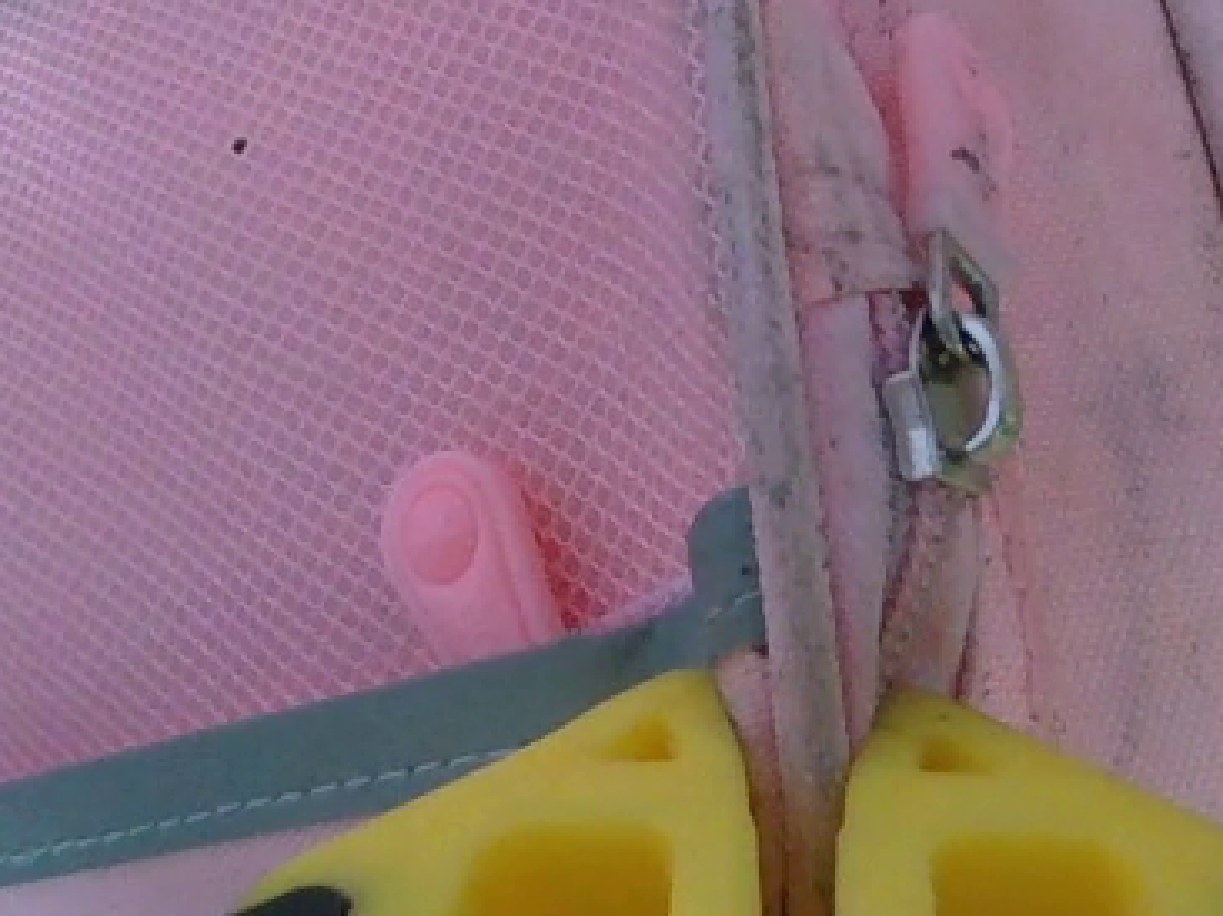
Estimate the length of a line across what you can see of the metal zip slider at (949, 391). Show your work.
Physical size ≈ 1.6 cm
Edges: (926, 272), (970, 492)
Size in pixels = √((970 - 926)² + (492 - 272)²) = 224 px
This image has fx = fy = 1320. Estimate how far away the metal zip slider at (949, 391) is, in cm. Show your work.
Depth = focal length × physical size / size in pixels = 1320 × 1.6 / 224 = 9.4 cm
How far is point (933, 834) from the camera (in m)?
0.070
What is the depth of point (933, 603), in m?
0.089
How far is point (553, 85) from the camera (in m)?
0.112
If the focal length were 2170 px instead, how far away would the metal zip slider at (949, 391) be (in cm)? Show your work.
Depth = focal length × physical size / size in pixels = 2170 × 1.6 / 224 = 15.5 cm
